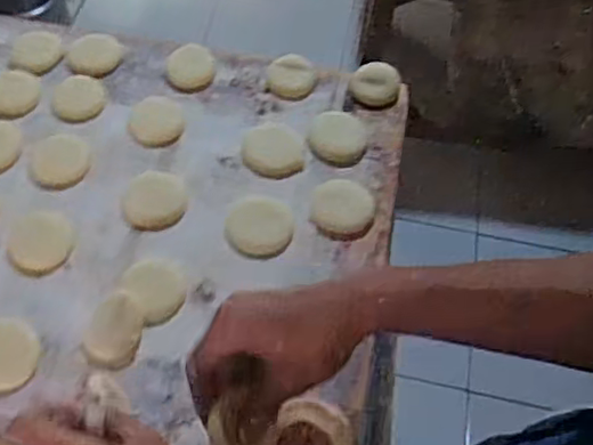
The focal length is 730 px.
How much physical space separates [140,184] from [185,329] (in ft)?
0.477

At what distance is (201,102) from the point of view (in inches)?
27.34

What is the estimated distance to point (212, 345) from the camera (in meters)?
0.467

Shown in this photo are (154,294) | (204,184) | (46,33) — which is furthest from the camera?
(46,33)

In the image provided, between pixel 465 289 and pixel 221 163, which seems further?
pixel 221 163

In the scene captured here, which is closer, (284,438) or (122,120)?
(284,438)

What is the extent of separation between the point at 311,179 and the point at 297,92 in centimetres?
10.2

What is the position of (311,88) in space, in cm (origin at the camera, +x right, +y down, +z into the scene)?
(1.4, -13.0, 71.0)

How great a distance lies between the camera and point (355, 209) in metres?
0.643

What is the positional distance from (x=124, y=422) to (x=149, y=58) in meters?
0.391

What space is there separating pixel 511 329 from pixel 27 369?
0.350 meters

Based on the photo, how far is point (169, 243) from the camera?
60.5 centimetres

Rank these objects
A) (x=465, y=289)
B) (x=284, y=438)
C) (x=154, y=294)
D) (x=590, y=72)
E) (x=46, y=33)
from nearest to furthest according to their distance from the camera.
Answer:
(x=465, y=289) → (x=284, y=438) → (x=154, y=294) → (x=46, y=33) → (x=590, y=72)

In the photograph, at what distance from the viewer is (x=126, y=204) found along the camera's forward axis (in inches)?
24.63

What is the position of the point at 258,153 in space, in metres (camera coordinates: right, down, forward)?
(-0.036, -0.063, 0.668)

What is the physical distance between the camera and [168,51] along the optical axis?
73.0 centimetres

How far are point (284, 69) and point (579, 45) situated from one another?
61.58 inches

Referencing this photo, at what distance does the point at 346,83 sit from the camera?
2.333ft

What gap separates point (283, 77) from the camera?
71.2 cm

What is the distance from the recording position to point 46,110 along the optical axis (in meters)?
0.680

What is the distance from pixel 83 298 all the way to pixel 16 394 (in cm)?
8.9

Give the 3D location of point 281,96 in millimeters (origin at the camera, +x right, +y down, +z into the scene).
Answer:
(-16, -122, 705)
